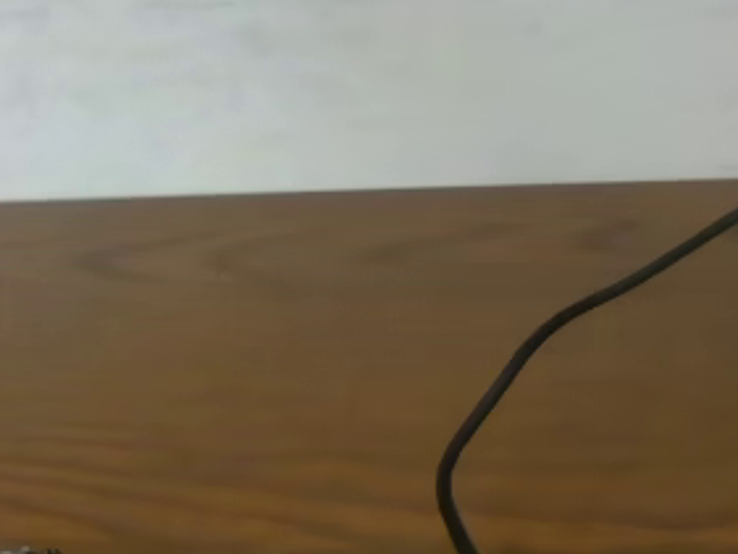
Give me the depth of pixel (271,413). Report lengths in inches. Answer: Depth: 16 in.
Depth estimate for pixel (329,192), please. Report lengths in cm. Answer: Roughly 64 cm from the viewpoint.
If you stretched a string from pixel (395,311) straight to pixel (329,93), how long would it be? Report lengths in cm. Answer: My estimate is 20 cm.
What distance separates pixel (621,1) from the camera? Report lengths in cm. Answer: Around 54 cm.
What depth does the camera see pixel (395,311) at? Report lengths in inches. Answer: Its depth is about 19 in.
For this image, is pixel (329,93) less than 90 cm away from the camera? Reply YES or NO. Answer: YES
